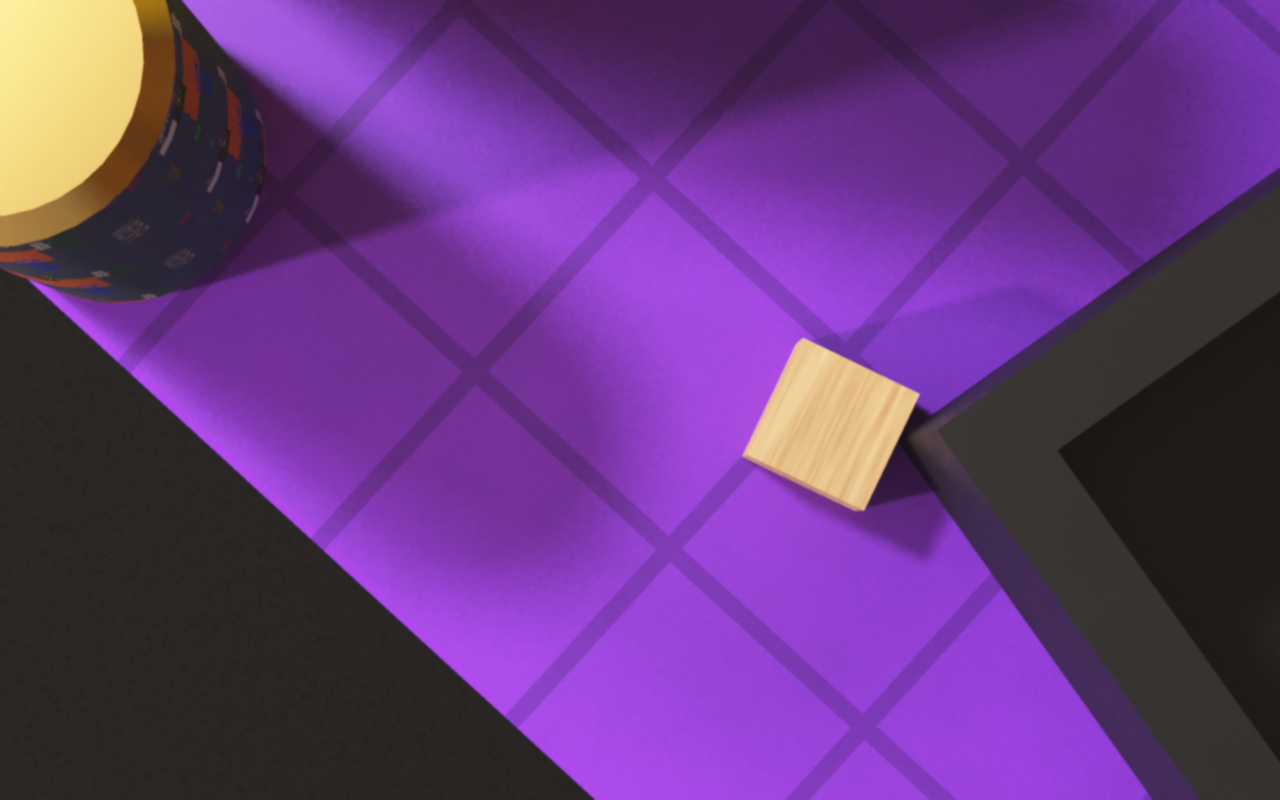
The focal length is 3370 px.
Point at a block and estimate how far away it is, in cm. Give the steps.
Pixel: (830, 425)
Edge pixels: (771, 396), (890, 454)
Apparent span = sqrt((890 - 771)^2 + (454 - 396)^2) = 132 px
Real span ≈ 2.3 cm
Depth = focal length * real span / apparent span = 3370 * 2.3 / 132 = 58.7 cm
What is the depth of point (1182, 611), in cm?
60.4
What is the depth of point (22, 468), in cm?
137.6
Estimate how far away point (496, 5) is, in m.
0.61
